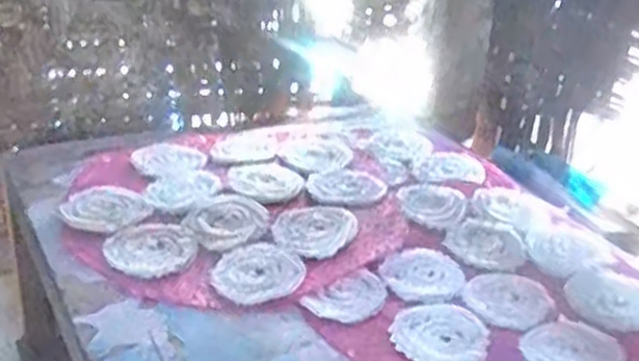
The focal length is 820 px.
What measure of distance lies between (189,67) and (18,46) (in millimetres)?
243

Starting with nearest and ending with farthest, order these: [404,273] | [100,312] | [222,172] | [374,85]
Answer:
[100,312] < [404,273] < [222,172] < [374,85]

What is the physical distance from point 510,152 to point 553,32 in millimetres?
209

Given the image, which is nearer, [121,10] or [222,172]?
[222,172]

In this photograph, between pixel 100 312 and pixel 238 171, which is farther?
pixel 238 171

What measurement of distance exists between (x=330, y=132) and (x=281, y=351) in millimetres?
417

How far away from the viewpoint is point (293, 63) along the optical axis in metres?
1.30

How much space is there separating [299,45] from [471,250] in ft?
1.98

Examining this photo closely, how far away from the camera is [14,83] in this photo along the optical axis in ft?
3.81

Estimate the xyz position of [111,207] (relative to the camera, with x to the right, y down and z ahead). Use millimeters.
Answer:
(-209, 27, 826)

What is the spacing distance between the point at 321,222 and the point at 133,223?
7.20 inches

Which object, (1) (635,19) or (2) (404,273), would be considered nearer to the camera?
(2) (404,273)

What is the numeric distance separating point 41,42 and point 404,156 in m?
0.55

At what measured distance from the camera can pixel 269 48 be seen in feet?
4.17

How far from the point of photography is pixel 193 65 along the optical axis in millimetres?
1240

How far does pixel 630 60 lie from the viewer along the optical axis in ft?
3.54

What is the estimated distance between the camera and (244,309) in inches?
28.01

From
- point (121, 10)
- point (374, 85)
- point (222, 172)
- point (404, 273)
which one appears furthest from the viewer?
point (374, 85)

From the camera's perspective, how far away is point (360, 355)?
0.66 metres

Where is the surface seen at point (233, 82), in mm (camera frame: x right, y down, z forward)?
(-133, -151, 1265)

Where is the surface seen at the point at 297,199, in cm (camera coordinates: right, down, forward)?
(-2.3, 1.9, 84.7)

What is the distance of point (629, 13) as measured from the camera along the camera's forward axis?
1.06m

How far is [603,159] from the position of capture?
117.3 cm
